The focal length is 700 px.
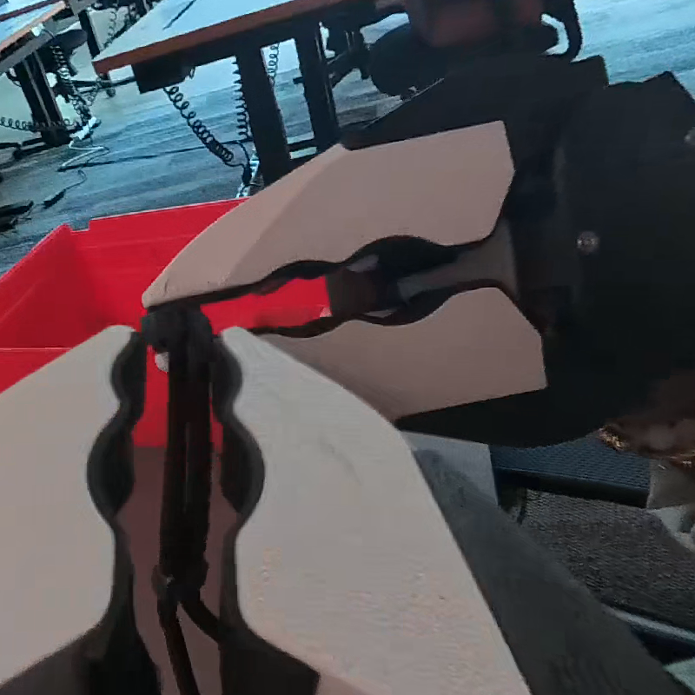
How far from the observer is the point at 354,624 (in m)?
0.07

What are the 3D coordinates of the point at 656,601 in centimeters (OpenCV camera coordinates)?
(42.9, 37.9, 115.6)

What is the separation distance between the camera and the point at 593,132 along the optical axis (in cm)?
19.0

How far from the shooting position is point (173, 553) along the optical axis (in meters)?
0.14

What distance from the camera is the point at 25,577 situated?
0.07 metres

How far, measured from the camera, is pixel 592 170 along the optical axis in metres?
0.19

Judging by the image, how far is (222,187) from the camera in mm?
2971

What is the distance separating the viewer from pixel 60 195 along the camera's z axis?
3369 millimetres

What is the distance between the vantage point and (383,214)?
16.7cm

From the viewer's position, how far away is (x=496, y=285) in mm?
180
